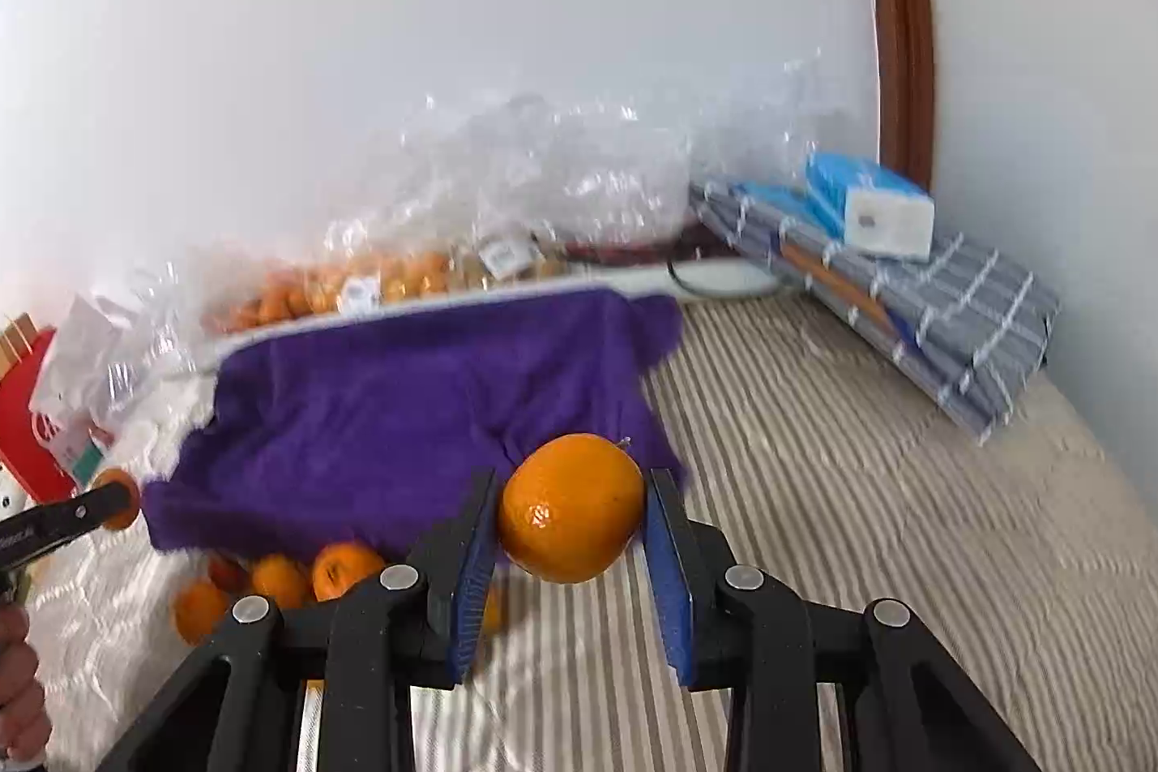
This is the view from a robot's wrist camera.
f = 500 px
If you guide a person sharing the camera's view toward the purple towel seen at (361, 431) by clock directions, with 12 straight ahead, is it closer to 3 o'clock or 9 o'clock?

9 o'clock

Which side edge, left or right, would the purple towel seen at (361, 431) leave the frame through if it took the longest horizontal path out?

right

